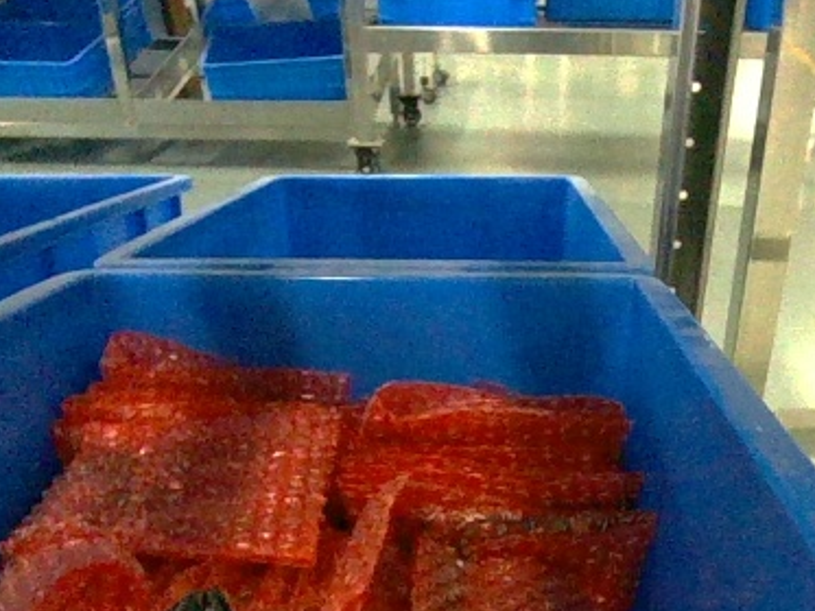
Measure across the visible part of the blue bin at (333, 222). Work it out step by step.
Real size ≈ 34.7 cm
Edge pixels: (176, 221), (621, 224)
Size in the image = √((621 − 176)² + (224 − 221)²) = 445 px
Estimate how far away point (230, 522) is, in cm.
37.2
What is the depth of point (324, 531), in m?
0.411
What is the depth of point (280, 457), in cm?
41.4
